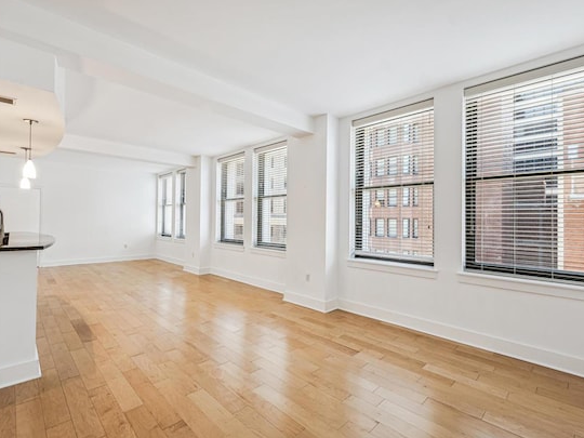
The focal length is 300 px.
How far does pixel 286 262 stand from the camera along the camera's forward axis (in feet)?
15.7

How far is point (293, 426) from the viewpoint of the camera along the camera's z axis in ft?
5.93

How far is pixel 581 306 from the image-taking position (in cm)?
241

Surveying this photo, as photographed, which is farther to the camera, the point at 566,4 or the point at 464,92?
the point at 464,92

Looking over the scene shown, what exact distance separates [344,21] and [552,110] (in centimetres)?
205

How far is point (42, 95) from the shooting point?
224cm

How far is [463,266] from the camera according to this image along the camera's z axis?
308cm

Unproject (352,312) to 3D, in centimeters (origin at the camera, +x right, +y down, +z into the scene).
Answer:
(82, 127, 403)

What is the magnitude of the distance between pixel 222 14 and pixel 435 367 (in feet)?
10.7

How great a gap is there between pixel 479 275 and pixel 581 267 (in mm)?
751

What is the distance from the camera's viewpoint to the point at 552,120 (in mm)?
2614

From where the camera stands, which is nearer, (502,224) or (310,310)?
(502,224)

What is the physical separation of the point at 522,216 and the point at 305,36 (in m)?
2.54

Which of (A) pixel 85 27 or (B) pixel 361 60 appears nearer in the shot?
(A) pixel 85 27

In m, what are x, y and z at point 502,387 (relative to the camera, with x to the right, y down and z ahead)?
(1.60, 1.29, 2.24)

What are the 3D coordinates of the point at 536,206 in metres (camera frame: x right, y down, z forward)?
(2.24, -0.12, 2.69)

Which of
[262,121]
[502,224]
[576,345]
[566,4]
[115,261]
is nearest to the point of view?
[566,4]

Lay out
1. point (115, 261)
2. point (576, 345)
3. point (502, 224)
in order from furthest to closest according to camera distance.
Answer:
point (115, 261), point (502, 224), point (576, 345)

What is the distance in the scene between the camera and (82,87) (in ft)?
10.8

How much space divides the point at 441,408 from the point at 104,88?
435 cm

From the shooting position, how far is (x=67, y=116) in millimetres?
4164

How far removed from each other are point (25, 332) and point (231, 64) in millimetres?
2806

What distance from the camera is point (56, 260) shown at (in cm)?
756
